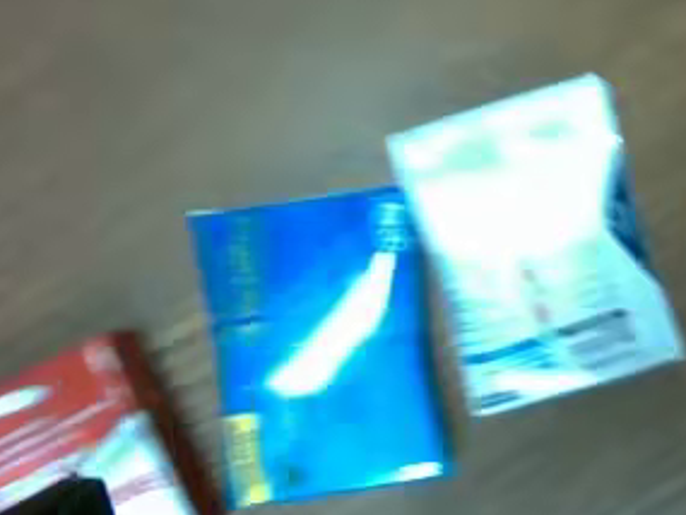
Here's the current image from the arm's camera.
[request] Give the depth of point (222, 477) relative to the camera. (Unit: m) Tell me briefly.
[reply] 0.341m or so.
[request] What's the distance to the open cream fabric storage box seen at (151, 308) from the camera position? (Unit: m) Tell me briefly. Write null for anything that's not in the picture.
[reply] null
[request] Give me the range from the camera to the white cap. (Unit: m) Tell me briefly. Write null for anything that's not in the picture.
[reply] null
[request] Does the camera see the blue box seen at (321, 342) at a greater distance than point (8, 39)? Write null for anything that's not in the picture.
[reply] No
[request] Is there a red box in this image?
[reply] Yes
